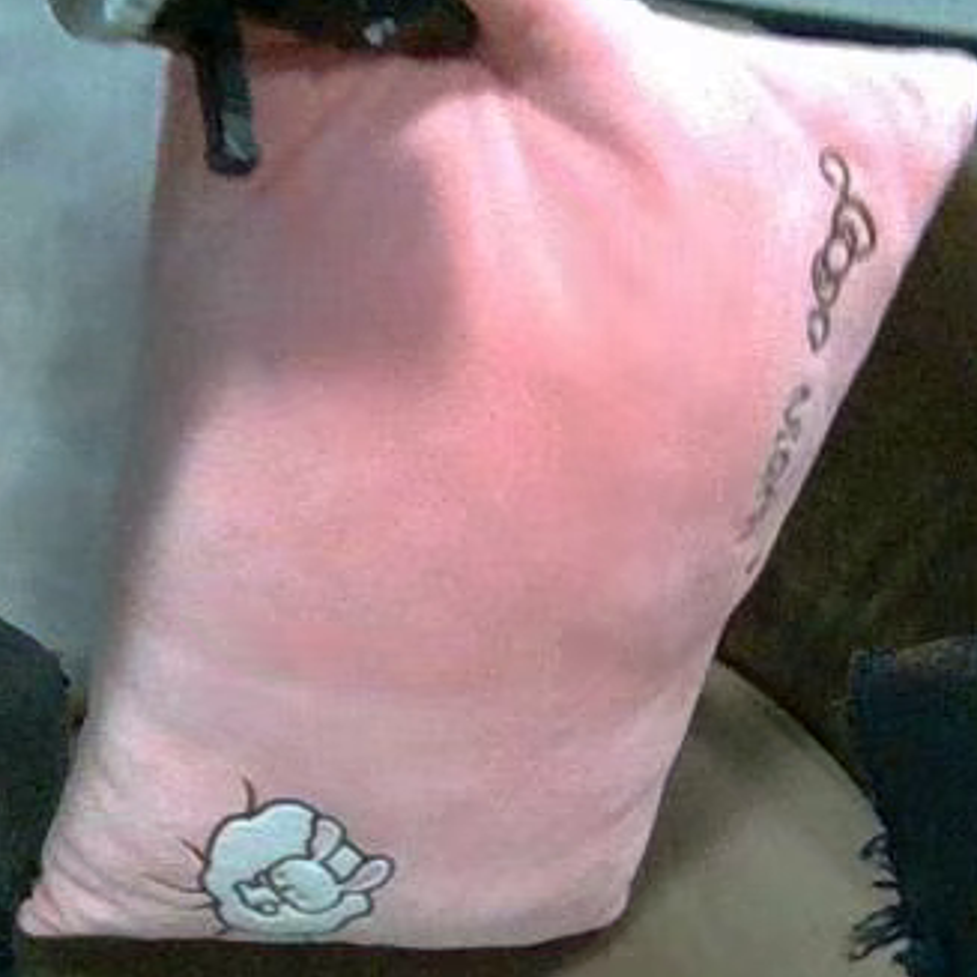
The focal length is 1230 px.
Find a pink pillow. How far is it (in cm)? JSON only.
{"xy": [458, 452], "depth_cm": 41.2}
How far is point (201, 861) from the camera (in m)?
0.480
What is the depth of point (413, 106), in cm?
37.4
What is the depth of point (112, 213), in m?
0.530
